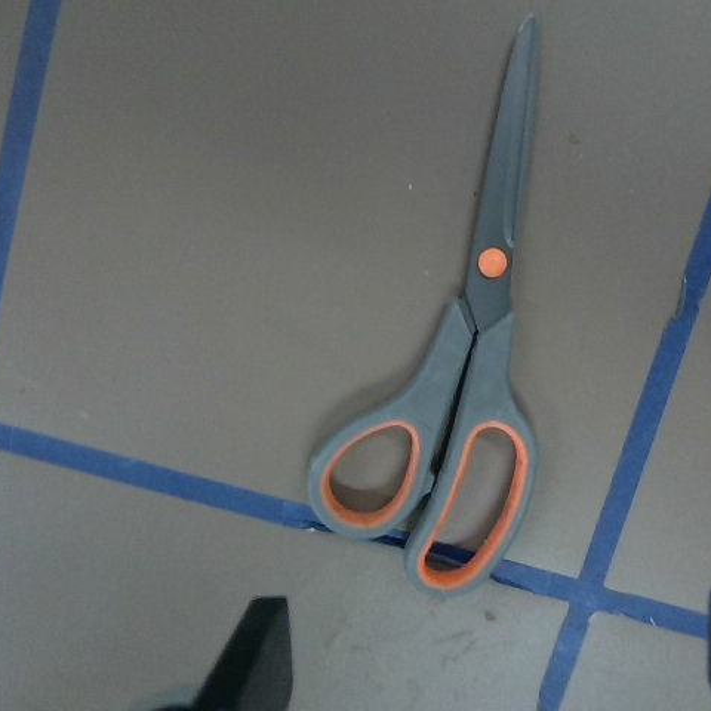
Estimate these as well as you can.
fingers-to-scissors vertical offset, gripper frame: Up: 3.3 centimetres.
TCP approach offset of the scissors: 9.5 centimetres.
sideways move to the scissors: Left: 0.7 centimetres.
